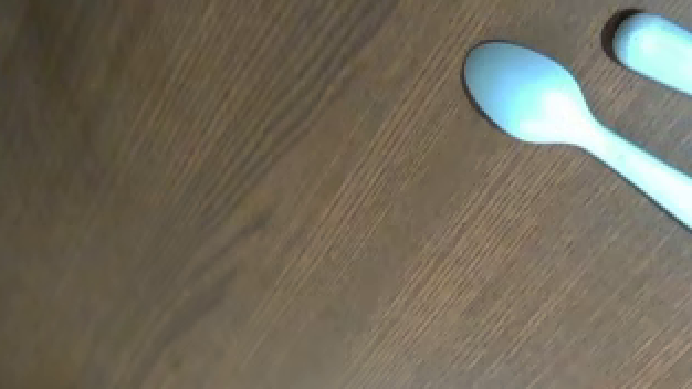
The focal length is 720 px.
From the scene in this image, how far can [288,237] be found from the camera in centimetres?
33.0

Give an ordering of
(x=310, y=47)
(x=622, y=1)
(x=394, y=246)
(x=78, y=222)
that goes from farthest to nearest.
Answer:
1. (x=78, y=222)
2. (x=394, y=246)
3. (x=310, y=47)
4. (x=622, y=1)

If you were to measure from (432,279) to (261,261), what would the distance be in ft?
0.259

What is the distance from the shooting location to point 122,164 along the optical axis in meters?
0.333

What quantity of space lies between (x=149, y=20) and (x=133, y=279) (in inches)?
4.86

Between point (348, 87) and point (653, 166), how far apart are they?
0.130 metres

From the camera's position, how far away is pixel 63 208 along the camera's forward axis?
0.346 meters

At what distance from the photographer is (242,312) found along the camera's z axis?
1.142 feet

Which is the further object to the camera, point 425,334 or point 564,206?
point 425,334

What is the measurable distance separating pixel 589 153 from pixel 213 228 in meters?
0.170

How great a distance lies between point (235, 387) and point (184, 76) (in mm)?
156

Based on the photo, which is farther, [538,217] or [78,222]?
[78,222]

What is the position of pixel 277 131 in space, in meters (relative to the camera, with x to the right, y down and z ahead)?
(-0.029, -0.027, 0.313)

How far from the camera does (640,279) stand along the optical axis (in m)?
0.305

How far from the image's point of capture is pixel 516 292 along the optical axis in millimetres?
318

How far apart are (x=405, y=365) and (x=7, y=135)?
21.2cm

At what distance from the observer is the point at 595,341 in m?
0.319

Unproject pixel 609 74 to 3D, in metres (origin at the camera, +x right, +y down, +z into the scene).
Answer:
(0.106, -0.048, 0.279)

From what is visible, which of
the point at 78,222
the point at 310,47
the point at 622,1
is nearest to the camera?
the point at 622,1

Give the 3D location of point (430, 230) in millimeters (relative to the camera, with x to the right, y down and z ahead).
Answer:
(38, 16, 316)

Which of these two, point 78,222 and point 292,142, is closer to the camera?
point 292,142

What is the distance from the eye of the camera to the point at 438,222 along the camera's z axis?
313 millimetres

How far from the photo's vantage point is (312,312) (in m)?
0.341
